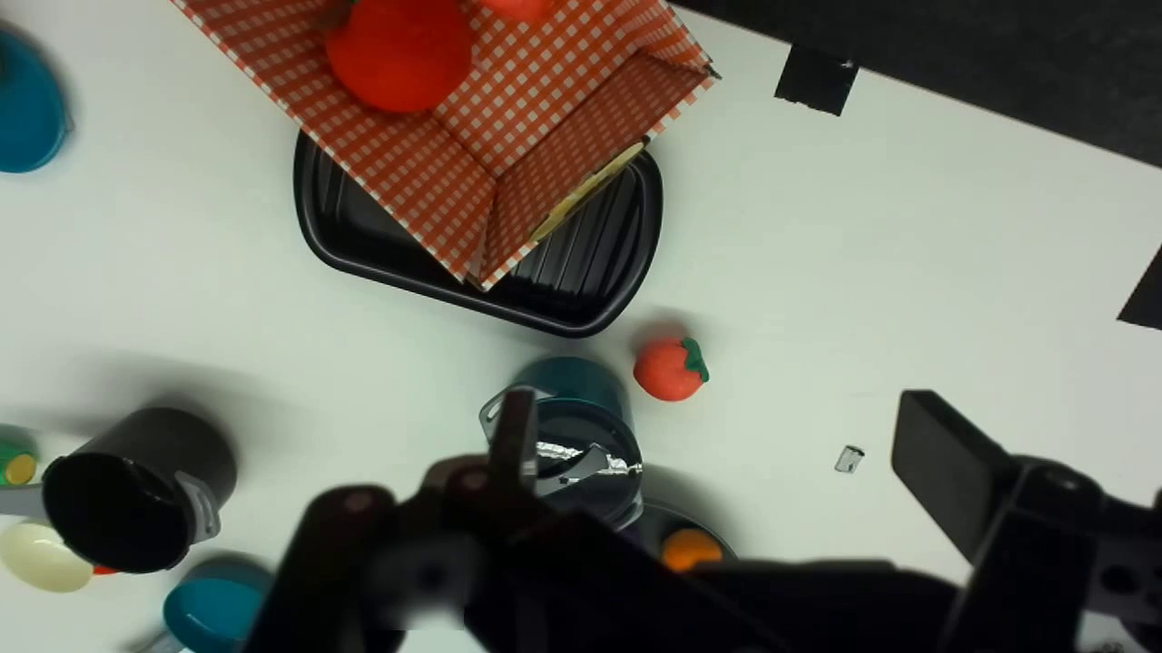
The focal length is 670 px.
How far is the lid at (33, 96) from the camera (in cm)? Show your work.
True size ≈ 8.2 cm
Endpoints: (33, 50), (33, 169)
Apparent size = 169 − 50 = 119 px
Distance from the camera = focal length × true size ÷ apparent size = 670 × 8.2 ÷ 119 = 46.2 cm
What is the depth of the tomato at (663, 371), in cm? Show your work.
True size ≈ 5.2 cm
Endpoints: (638, 381), (702, 358)
Apparent size = √((702 − 638)² + (381 − 358)²) = 68 px
Distance from the camera = focal length × true size ÷ apparent size = 670 × 5.2 ÷ 68 = 51.2 cm
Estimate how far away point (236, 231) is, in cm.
51.1
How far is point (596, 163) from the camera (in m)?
0.366
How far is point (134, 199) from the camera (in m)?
0.501
